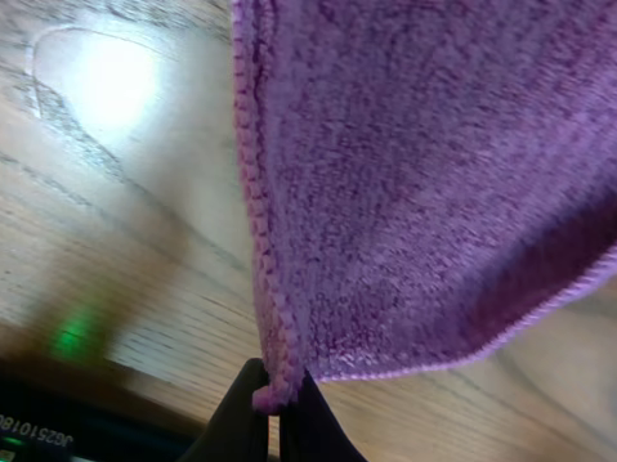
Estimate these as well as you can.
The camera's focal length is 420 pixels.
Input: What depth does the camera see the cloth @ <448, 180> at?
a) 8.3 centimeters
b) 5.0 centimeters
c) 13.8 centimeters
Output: c
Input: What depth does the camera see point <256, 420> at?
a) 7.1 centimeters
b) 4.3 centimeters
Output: a
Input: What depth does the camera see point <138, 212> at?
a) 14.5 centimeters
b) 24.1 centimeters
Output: a
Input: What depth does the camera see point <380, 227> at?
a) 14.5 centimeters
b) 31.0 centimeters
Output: a
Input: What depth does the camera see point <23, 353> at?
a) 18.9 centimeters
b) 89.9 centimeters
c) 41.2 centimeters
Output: a
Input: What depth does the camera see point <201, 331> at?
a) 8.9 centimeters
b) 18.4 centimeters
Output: b
